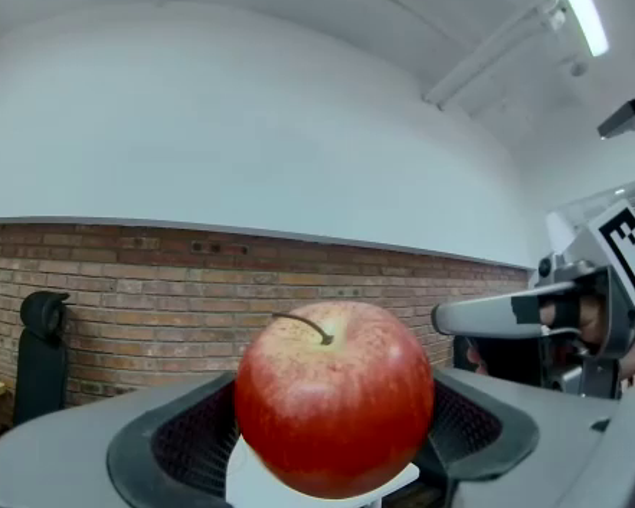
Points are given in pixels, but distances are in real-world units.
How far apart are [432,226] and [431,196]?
206 millimetres

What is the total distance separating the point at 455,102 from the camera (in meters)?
1.765

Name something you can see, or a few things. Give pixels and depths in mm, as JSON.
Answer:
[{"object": "red apple", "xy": [333, 400], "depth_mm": 51}]

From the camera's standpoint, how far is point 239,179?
799 millimetres

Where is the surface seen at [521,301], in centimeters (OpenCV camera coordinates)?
(13.3, 2.8, 10.5)

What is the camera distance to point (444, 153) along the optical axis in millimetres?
1400

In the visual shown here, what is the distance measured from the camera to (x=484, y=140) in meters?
1.846

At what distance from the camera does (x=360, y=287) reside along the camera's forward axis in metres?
1.054

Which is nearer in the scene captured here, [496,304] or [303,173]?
[496,304]

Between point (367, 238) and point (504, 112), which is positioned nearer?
point (367, 238)

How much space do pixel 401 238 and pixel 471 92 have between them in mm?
1979

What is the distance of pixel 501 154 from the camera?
201.3 centimetres

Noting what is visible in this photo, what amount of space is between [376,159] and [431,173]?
45.5cm

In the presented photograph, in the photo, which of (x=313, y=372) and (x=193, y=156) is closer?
(x=313, y=372)

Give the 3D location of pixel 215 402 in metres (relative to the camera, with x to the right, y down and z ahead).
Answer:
(-0.035, 0.049, 0.060)

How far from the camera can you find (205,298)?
0.791 meters

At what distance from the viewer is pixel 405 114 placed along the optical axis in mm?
1319

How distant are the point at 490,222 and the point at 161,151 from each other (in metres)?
2.165
